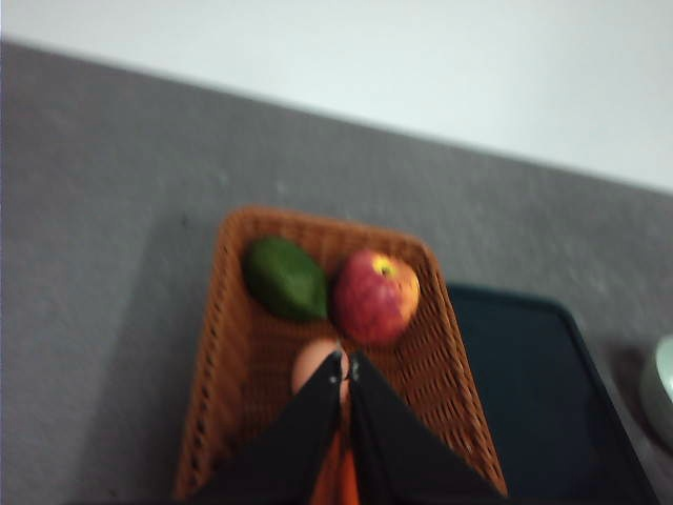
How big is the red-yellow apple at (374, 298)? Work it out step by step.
Physical size ≈ 7.5 cm
Opposite edges: (359, 342), (389, 256)
Size in the image = √((389 - 359)² + (342 - 256)²) = 91 px
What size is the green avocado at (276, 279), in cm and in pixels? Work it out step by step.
Physical size ≈ 6.6 cm
Opposite edges: (245, 279), (326, 279)
Size in the image = 326 - 245 = 81 px
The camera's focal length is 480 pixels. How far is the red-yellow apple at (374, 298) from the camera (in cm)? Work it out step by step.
Distance = focal length · physical size / size in the image = 480 · 7.5 / 91 = 39.6 cm
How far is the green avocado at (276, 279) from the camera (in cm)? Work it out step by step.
Distance = focal length · physical size / size in the image = 480 · 6.6 / 81 = 39.1 cm
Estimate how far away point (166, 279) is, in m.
0.41
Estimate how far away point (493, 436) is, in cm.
39.9
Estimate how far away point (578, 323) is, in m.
0.54
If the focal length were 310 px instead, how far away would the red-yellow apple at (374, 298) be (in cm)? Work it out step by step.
Distance = focal length · physical size / size in the image = 310 · 7.5 / 91 = 25.5 cm
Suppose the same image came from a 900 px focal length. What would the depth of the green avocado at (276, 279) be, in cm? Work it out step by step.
Distance = focal length · physical size / size in the image = 900 · 6.6 / 81 = 73.3 cm
